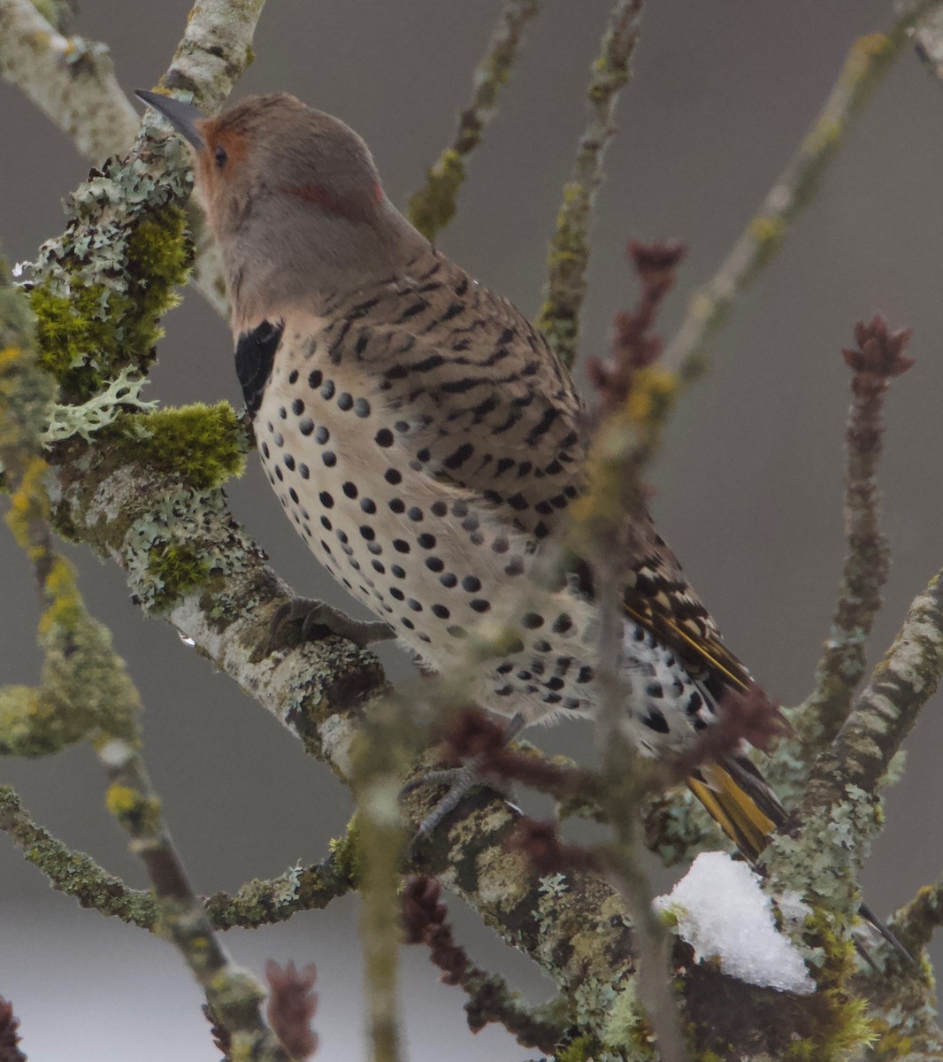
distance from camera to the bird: 45.2 centimetres
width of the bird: 8.2 centimetres
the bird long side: 29.0 centimetres
